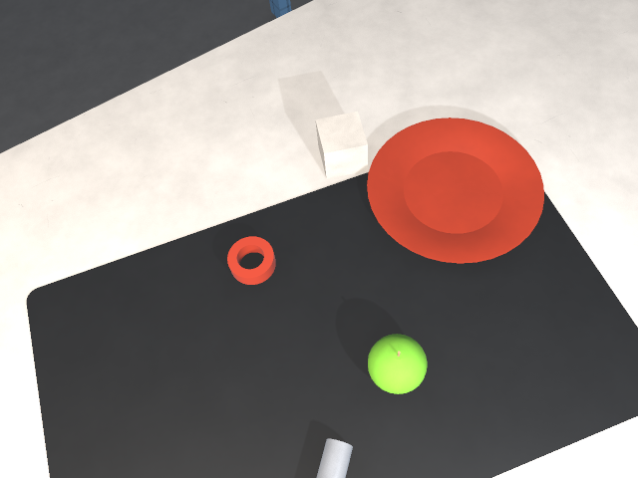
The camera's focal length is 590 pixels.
1. What depth does the camera see the block seen at [342, 144] at? Reply in plain English.
Relative to the camera, the block seen at [342, 144] sits at a depth of 715 mm.
2. Please report the distance between the lens and point [167, 296]. Reply in plain English.
From the lens, point [167, 296] is about 692 mm away.
3. Looking at this photo, what's the depth of the plate seen at [456, 190]? Reply in plain English.
The plate seen at [456, 190] lies at roughly 730 mm from the camera.
4. Say whether point [469, 398] sits closer to the lens than point [382, 213] does.
yes
5. Give the depth of point [16, 9] relative to the camera. Reply in plain English.
The camera sees point [16, 9] at a depth of 2062 mm.
6. Taking point [582, 451] as the closer one, how much farther is point [479, 194]? Reply in plain English.
The front-to-back separation from point [582, 451] back to point [479, 194] is 143 mm.
